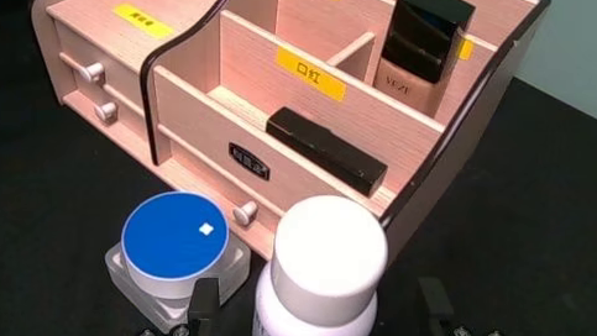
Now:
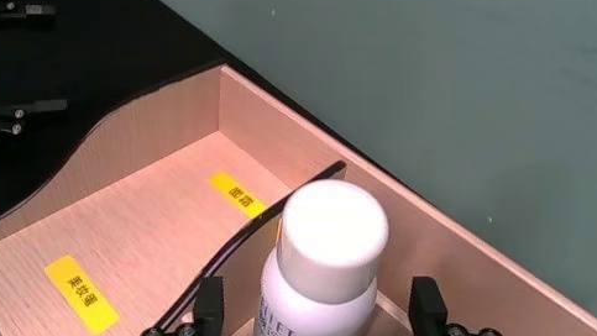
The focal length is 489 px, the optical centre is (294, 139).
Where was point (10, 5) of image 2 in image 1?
out of view
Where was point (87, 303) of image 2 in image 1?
[147, 24]
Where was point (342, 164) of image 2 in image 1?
out of view
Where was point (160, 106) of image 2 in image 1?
out of view
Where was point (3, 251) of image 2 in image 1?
[77, 2]
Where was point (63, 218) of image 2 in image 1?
out of view
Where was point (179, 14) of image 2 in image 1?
out of view
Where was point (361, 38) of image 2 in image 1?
out of view
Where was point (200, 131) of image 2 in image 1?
out of view
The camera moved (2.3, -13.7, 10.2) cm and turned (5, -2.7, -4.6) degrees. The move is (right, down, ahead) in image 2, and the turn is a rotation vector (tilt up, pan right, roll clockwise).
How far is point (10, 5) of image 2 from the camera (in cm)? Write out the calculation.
Same point in image 1: out of view, so can't triangulate
Depth ≈ 32.2 cm
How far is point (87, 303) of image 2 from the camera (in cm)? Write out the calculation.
Same point in image 1: (147, 24)
Lens distortion: small
With the camera's turn undone = (147, 24) rotated by (-5, 2.7, 4.6) degrees = (182, 59)
Parallax in y = 59 − 303 = -244 px
Pixels from centre = 59 − 139 = -80 px
Depth = (focal length × move down − pixels from centre × move ahead) / parallax = (489 × (-13.7) − (-80) × 10.2) / (-244) = (-6699.3 − (-816)) / (-244) = -5883.3 / (-244) = 24.1 cm
